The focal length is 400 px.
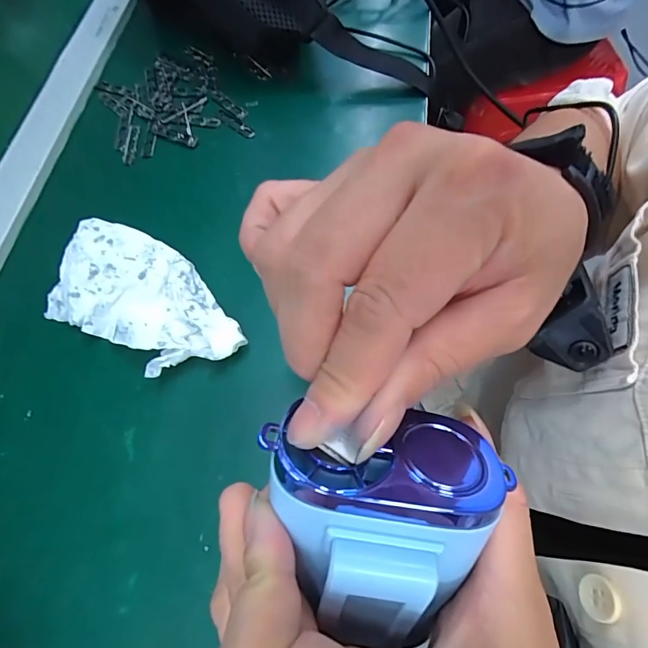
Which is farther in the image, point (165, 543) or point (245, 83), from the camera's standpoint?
point (245, 83)

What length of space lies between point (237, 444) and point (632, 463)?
0.182 meters

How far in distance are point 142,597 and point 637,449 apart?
23.5cm

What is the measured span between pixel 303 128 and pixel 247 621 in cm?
32.7

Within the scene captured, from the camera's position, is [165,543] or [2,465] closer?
[165,543]

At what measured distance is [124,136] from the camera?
330 mm

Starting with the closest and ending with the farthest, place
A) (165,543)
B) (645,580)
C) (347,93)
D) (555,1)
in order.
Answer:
(645,580) → (165,543) → (347,93) → (555,1)

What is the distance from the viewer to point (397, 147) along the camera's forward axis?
0.348 ft

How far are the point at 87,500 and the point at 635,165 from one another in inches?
13.99

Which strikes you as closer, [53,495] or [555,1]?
[53,495]

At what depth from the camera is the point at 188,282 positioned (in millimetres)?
256

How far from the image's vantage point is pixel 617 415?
0.526 ft

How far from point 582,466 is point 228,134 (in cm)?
32.7

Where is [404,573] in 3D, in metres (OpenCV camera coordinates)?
(0.021, 0.064, 0.102)

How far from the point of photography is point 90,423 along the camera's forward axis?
23.4cm

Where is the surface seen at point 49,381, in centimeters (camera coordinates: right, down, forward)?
(-17.1, 3.6, 24.7)

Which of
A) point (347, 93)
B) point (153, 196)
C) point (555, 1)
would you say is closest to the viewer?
point (153, 196)

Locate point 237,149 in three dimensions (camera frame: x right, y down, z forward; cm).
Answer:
(-6.9, -14.0, 31.8)

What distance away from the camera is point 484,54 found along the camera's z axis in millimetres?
609

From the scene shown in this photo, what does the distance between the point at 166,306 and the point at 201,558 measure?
0.146 meters

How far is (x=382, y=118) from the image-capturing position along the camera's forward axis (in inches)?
12.71

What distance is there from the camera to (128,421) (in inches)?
9.14

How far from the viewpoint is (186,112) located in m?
0.333
